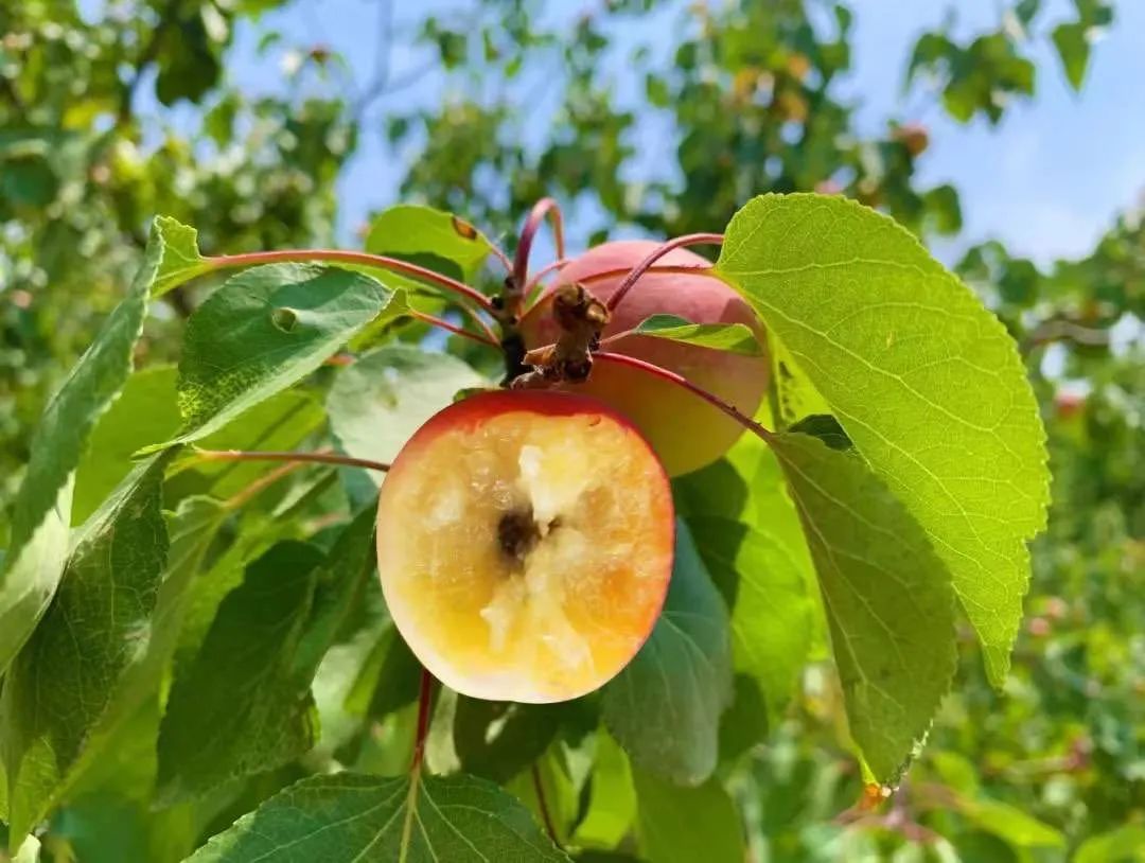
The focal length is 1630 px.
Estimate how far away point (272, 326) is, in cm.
24.2
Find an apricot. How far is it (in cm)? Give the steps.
Position in the image: (525, 544)
Edges: (509, 700), (543, 390)
Size in pixels = sqrt((543 - 509)^2 + (700 - 390)^2) = 312 px
Real size ≈ 4.4 cm
Distance = focal length * real size / size in pixels = 1630 * 4.4 / 312 = 23.0 cm
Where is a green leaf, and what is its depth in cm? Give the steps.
Position in the image: (910, 387)
Edges: (789, 198), (1019, 620)
Size in pixels = sqrt((1019 - 789)^2 + (620 - 198)^2) = 481 px
Real size ≈ 6.9 cm
Distance = focal length * real size / size in pixels = 1630 * 6.9 / 481 = 23.4 cm
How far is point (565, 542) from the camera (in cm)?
23.5
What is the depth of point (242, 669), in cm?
28.6
